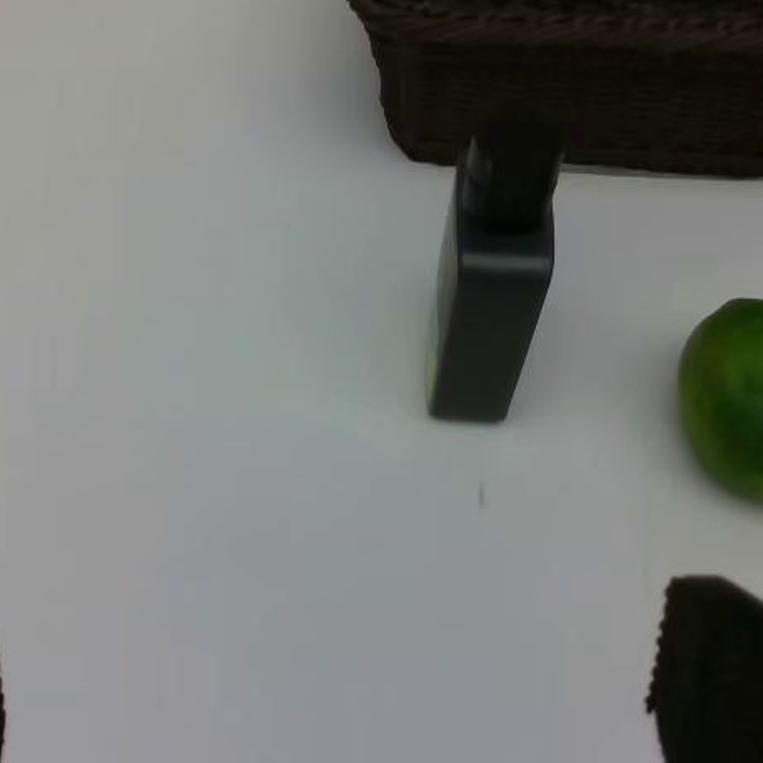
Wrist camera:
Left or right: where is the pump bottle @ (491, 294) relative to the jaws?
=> right
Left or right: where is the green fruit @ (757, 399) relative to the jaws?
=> right
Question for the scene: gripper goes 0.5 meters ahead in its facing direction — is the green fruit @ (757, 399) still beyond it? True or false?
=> false
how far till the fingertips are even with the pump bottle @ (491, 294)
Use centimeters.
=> 23.7 centimeters
